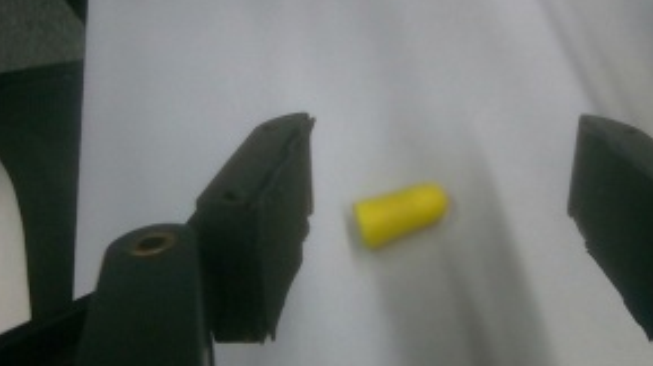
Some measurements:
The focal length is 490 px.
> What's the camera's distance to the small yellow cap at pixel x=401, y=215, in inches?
5 in
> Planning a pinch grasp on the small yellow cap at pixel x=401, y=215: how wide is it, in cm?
1 cm
